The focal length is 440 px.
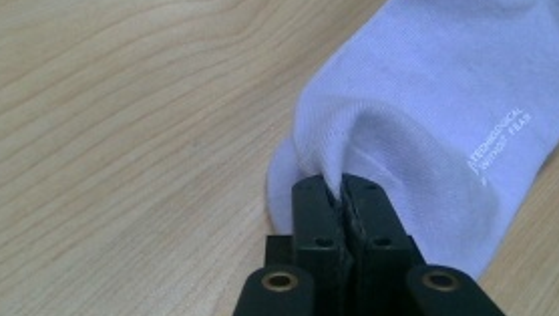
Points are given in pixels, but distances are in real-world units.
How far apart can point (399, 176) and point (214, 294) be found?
0.244ft

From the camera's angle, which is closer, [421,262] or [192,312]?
[421,262]

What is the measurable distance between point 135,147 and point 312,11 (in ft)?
0.361

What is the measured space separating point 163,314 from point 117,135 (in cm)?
7.3

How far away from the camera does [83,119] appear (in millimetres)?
177

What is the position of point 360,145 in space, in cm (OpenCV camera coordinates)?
(2.4, -0.3, 13.0)

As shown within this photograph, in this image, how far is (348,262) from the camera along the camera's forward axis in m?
0.086

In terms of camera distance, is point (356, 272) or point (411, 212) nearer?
point (356, 272)

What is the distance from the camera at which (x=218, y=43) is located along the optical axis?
203 millimetres

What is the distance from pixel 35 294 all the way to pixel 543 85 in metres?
0.205

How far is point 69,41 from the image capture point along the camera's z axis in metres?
0.195

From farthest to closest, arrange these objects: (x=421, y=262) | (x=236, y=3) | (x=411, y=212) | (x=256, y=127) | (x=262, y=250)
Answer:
(x=236, y=3), (x=256, y=127), (x=262, y=250), (x=411, y=212), (x=421, y=262)

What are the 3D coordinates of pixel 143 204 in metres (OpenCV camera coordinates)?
(-0.050, 0.017, 0.162)

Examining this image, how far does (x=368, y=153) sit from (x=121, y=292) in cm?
9.4

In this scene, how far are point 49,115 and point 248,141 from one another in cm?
8.0

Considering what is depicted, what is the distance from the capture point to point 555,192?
0.183m

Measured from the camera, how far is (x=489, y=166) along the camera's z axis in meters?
0.164

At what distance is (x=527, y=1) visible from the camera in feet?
0.567

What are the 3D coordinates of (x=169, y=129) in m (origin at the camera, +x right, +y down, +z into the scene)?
(-0.044, -0.011, 0.179)

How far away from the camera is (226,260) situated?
0.509 ft

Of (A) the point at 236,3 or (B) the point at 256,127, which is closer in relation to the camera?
(B) the point at 256,127

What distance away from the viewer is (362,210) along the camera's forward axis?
0.091m

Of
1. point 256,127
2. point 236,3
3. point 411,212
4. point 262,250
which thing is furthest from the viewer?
point 236,3
